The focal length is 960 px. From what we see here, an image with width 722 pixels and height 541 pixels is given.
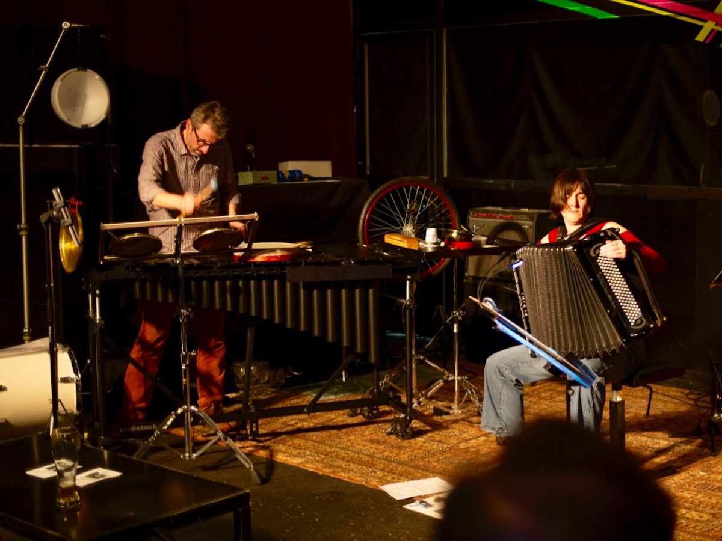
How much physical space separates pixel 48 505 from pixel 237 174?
3538mm

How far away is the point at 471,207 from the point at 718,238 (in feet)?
6.38

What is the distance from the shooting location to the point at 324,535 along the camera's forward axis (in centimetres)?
376

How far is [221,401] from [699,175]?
3.19 metres

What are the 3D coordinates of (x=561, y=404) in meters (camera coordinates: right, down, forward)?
(1.17, 0.78, 5.61)

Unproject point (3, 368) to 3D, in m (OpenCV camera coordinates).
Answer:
(-1.63, 0.45, 4.39)

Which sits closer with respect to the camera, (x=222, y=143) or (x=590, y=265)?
(x=590, y=265)

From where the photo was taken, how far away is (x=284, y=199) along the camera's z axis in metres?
6.23

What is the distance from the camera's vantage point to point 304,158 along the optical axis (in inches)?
278

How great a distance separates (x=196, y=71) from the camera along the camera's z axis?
6.29 m

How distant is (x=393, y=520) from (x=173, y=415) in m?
1.20

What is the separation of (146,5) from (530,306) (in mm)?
3260

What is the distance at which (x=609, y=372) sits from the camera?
4223 mm

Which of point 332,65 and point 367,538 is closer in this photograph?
point 367,538

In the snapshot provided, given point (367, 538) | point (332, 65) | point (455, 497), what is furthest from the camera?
point (332, 65)

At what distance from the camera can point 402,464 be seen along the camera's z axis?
15.1 feet

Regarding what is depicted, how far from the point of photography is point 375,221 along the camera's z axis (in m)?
7.16

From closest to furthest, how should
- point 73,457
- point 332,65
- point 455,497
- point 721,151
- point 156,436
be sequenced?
point 455,497, point 73,457, point 156,436, point 721,151, point 332,65

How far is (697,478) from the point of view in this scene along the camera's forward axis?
4.37 m

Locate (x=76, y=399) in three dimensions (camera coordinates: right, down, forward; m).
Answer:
(-1.34, 0.61, 4.52)

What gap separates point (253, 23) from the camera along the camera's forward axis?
21.9 feet

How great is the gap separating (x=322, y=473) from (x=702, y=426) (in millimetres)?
2075

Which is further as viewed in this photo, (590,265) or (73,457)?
(590,265)
